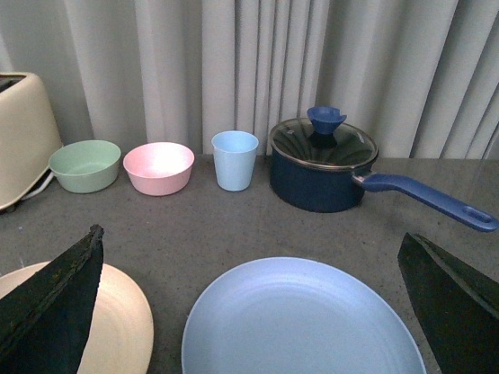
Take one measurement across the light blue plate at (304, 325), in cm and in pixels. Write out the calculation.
Real size ≈ 21.5 cm
Edge pixels: (189, 315), (396, 315)
Size in pixels = 396 − 189 = 207 px
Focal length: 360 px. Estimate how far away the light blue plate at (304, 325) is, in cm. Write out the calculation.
Depth = focal length × real size / size in pixels = 360 × 21.5 / 207 = 37.4 cm
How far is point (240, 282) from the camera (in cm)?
41.5
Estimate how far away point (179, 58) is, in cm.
62.3
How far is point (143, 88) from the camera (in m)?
0.646
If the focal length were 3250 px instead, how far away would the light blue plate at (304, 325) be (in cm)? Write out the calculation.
Depth = focal length × real size / size in pixels = 3250 × 21.5 / 207 = 337.6 cm
